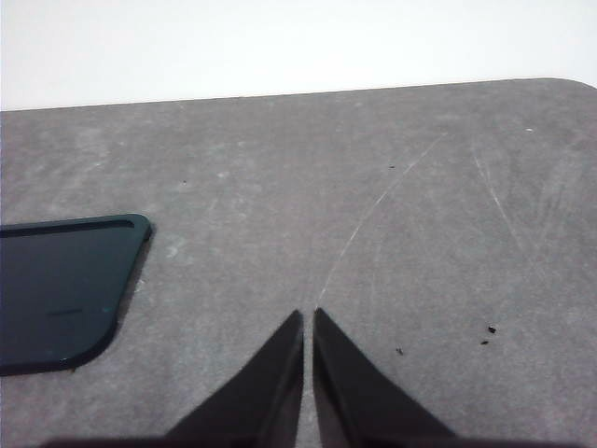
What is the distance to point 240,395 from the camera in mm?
78

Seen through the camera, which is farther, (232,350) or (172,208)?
(172,208)

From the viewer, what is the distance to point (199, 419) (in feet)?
0.234

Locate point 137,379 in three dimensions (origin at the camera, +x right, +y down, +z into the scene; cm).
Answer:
(-9.8, 9.1, 24.6)

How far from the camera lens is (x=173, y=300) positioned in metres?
0.300

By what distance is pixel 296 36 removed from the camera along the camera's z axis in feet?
2.081

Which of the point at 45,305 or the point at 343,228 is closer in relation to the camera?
the point at 45,305

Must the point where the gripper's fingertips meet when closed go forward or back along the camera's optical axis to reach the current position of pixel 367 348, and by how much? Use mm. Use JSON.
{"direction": "forward", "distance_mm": 135}

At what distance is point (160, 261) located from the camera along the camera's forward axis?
1.107ft

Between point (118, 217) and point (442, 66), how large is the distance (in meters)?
0.546

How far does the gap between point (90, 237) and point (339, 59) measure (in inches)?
18.20

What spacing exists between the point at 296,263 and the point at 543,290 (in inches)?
6.96

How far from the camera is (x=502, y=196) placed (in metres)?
0.402

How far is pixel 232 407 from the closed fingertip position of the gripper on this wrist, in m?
0.051

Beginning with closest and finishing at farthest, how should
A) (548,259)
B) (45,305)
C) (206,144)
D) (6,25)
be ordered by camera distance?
(45,305)
(548,259)
(206,144)
(6,25)

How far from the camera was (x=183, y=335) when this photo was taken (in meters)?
0.272

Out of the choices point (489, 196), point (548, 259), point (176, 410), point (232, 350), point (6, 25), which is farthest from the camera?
point (6, 25)

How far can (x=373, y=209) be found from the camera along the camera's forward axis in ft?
1.284

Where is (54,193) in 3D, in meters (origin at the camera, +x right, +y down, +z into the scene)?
(-0.260, -0.030, 0.437)

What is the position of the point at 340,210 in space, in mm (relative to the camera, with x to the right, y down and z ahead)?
(33, -12, 392)

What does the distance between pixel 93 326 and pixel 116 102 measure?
19.58 inches

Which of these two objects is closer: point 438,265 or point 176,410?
point 176,410

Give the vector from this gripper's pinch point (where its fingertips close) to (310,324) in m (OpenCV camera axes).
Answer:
(0.002, 0.037, 0.153)

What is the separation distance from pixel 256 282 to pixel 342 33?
472 mm

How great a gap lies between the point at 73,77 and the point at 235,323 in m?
0.555

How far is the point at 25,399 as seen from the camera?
0.775 feet

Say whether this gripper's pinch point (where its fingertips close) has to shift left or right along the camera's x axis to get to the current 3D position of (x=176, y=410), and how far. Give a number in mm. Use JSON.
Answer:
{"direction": "left", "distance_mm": 71}
